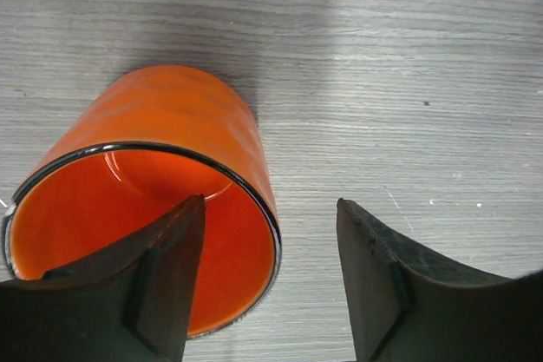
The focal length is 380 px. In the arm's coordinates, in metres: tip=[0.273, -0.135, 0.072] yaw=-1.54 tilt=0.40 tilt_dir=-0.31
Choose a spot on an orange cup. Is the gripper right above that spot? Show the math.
Orange cup: pixel (160, 115)
Going straight down, the gripper lands at: (269, 205)
Gap right in the image ≈ -0.035 m
Gap up in the image ≈ 0.045 m
Image right, in the arm's axes = (cos(yaw), sin(yaw)) = (cos(-1.54), sin(-1.54)) = (0.031, -1.000)
Image up, in the arm's axes = (-sin(yaw), cos(yaw)) = (1.000, 0.031)
Move = gap right × image right + gap up × image up = -0.035 × (0.031, -1.000) + 0.045 × (1.000, 0.031) = (0.044, 0.036) m
Target = tip + move = (0.273, -0.135) + (0.044, 0.036) = (0.317, -0.099) m
Length of the move = √(0.044² + 0.036²) = 0.057 m
Lined up (within 0.02 m)? 0.057 ≥ 0.02, so no
